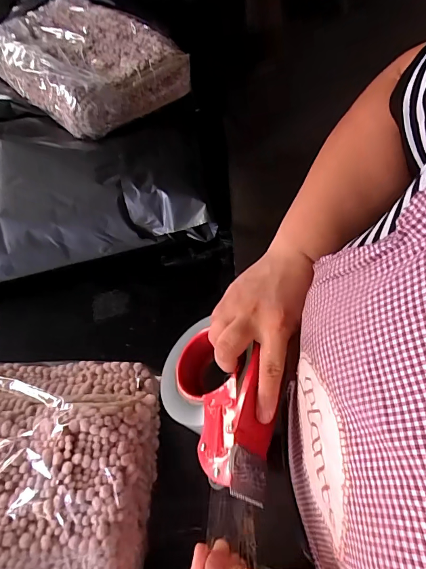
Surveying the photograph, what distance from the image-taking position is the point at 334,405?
0.247 m

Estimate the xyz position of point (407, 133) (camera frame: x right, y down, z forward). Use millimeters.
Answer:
(178, -138, 343)

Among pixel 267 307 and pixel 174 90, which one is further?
pixel 174 90

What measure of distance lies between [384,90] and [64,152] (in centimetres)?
46.7

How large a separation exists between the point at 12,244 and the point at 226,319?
1.256 ft

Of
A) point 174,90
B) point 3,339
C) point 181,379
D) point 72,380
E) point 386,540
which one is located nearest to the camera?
point 386,540

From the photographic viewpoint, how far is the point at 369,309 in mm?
234

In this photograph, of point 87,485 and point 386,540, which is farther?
point 87,485

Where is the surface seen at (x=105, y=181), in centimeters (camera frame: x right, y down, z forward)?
(-15.5, -15.0, 55.8)

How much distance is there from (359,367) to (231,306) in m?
0.150

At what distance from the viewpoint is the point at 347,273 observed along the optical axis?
0.864ft

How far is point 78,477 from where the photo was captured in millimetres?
368

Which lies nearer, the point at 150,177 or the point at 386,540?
the point at 386,540

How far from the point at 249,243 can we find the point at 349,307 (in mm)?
1350

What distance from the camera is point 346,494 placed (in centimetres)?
22.6

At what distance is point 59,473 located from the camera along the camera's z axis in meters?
0.369

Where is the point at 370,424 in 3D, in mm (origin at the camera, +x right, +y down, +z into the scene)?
(88, 78, 213)

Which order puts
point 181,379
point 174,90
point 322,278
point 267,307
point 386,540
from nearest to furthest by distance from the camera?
point 386,540
point 322,278
point 267,307
point 181,379
point 174,90

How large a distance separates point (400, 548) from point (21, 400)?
380 mm

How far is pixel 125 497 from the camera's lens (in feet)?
1.191

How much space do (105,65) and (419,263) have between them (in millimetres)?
649

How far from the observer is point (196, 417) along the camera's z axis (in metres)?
0.357

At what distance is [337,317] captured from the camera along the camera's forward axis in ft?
0.838
